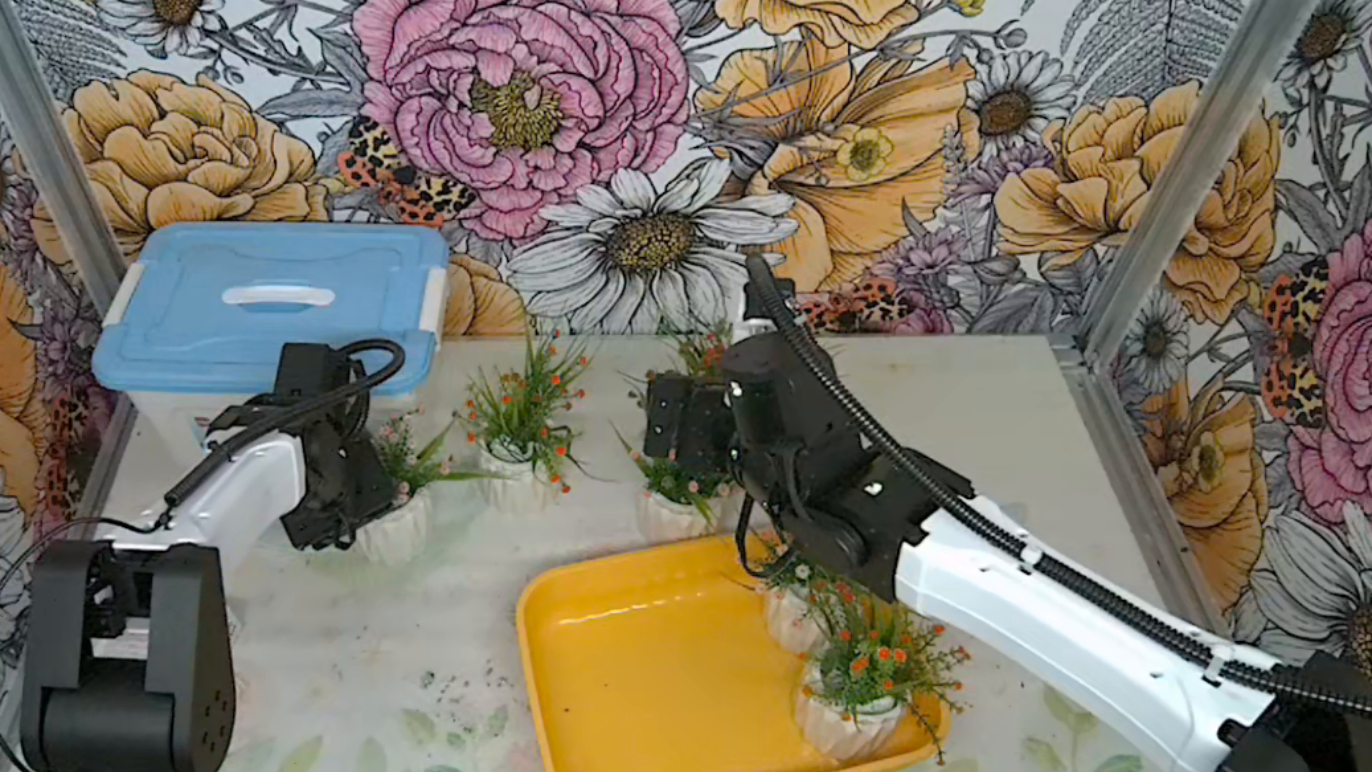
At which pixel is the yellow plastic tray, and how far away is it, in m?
(659, 686), 0.947 m
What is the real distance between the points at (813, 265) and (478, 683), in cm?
62.5
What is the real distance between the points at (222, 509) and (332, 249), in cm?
54.5
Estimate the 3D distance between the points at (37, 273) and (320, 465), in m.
0.531
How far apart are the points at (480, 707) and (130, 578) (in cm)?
45.0
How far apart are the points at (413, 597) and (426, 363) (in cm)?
23.9
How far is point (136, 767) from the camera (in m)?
0.522
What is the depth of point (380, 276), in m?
1.067
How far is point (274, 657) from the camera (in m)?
0.975
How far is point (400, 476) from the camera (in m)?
0.975
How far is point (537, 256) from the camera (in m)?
1.194
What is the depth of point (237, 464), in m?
0.654
